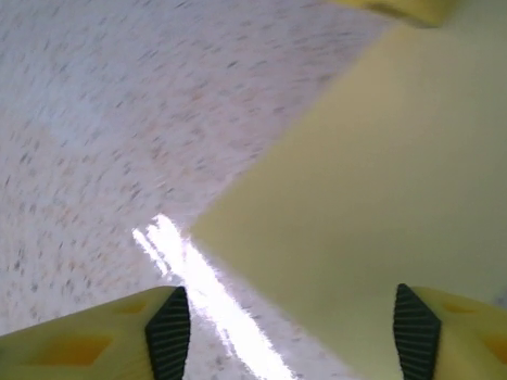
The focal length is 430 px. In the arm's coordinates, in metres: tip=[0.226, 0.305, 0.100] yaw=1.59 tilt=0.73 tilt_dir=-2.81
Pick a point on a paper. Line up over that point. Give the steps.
Paper: pixel (426, 167)
Going straight down, the gripper lands at: (348, 279)
Offset right in the picture ≈ 0.034 m
Offset up in the picture ≈ 0.046 m
Picture right, in the arm's axes = (cos(yaw), sin(yaw)) = (cos(1.59), sin(1.59)) = (-0.019, 1.000)
Picture up, in the arm's axes = (-sin(yaw), cos(yaw)) = (-1.000, -0.019)
Move = offset right × picture right + offset up × picture up = 0.034 × (-0.019, 1.000) + 0.046 × (-1.000, -0.019) = (-0.047, 0.033) m
Target = tip + move = (0.226, 0.305) + (-0.047, 0.033) = (0.179, 0.338) m
Distance to move = √((-0.047)² + 0.033²) = 0.057 m
Lined up already (within 0.02 m)? 0.057 ≥ 0.02, so no
